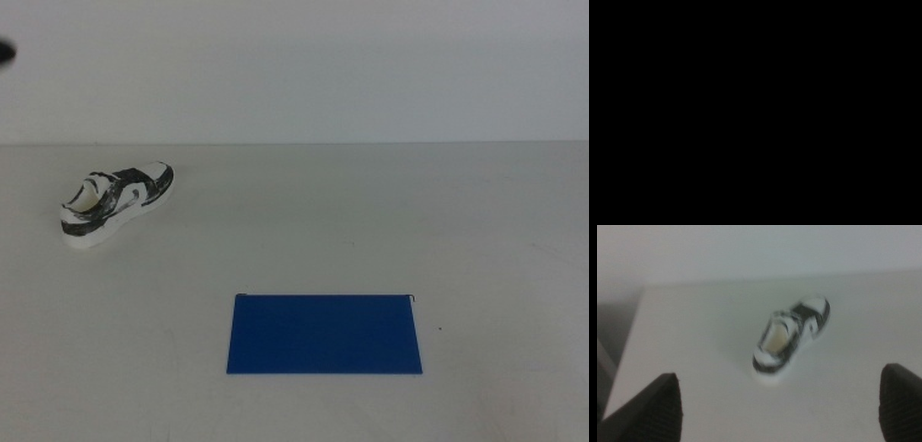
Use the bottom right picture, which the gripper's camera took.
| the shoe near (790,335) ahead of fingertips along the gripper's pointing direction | 0.286 metres |
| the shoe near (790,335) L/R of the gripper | Right |
